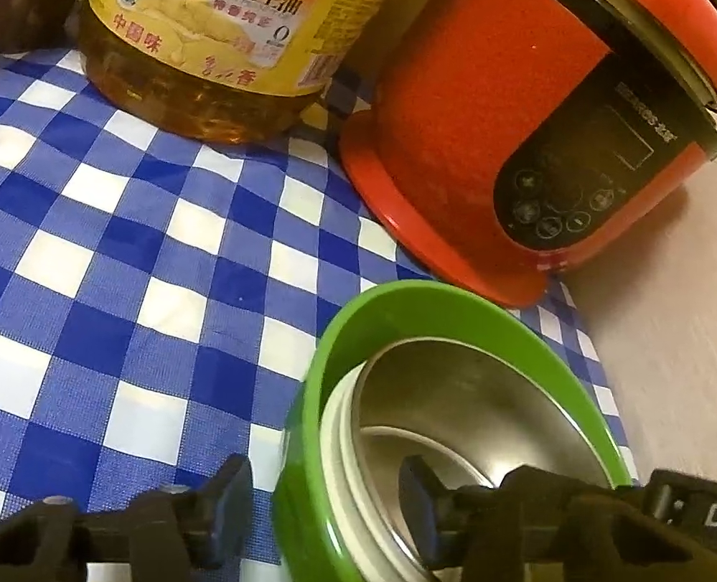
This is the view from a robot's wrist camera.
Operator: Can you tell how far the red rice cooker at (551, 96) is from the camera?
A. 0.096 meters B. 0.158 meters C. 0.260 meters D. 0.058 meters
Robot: C
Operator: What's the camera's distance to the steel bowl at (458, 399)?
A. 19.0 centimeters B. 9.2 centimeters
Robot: A
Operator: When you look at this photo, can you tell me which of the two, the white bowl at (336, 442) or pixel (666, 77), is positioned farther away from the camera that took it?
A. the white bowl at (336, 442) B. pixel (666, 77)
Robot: B
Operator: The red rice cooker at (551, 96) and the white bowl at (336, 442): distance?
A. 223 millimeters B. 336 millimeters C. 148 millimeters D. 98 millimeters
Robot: A
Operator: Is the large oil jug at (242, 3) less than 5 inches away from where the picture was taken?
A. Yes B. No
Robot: B
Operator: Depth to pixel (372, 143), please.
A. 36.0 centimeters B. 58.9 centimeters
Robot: A
